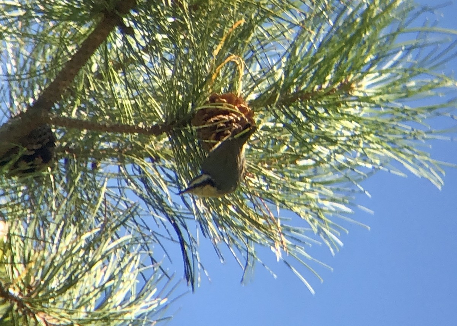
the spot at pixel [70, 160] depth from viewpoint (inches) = 40.7
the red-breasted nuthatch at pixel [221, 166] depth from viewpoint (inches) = 32.0
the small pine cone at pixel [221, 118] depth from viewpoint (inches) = 33.3
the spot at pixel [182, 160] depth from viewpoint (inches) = 36.0
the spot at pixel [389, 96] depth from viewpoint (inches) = 34.4
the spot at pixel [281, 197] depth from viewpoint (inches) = 38.2
